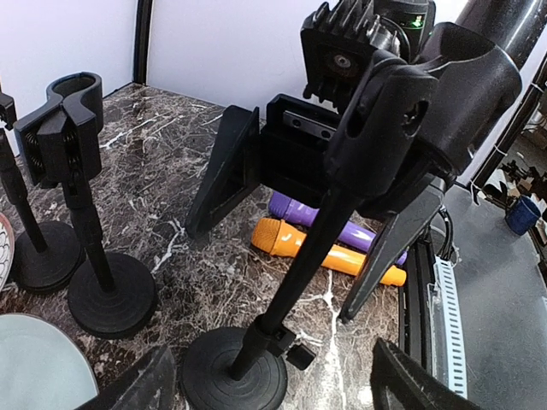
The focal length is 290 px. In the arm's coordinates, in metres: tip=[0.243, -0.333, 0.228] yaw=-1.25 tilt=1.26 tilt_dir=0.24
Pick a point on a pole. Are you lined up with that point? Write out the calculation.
Pole: at (299, 265)
Going straight down, the gripper lands: below the picture
Offset right in the picture ~ 0.011 m
Offset up in the picture ~ 0.042 m
Picture right, in the arm's axes = (cos(yaw), sin(yaw)) = (cos(-1.25), sin(-1.25)) = (0.315, -0.949)
Picture up, in the arm's axes = (-sin(yaw), cos(yaw)) = (0.949, 0.315)
Move = offset right * picture right + offset up * picture up = 0.011 * (0.315, -0.949) + 0.042 * (0.949, 0.315) = (0.043, 0.003) m
Target = tip + move = (0.243, -0.333) + (0.043, 0.003) = (0.286, -0.330) m
Distance to move = sqrt(0.043**2 + 0.003**2) = 0.043 m
Lined up (within 0.02 m)? 0.043 >= 0.02, so no
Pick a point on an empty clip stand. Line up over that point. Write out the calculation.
Empty clip stand: at (64, 115)
Going straight down, the gripper lands: below the picture
Offset right in the picture ~ -0.129 m
Offset up in the picture ~ 0.108 m
Picture right, in the arm's axes = (cos(yaw), sin(yaw)) = (cos(-1.25), sin(-1.25)) = (0.315, -0.949)
Picture up, in the arm's axes = (-sin(yaw), cos(yaw)) = (0.949, 0.315)
Move = offset right * picture right + offset up * picture up = -0.129 * (0.315, -0.949) + 0.108 * (0.949, 0.315) = (0.062, 0.156) m
Target = tip + move = (0.243, -0.333) + (0.062, 0.156) = (0.305, -0.177) m
Distance to move = sqrt(0.062**2 + 0.156**2) = 0.168 m
Lined up already (within 0.02 m)? 0.168 >= 0.02, so no
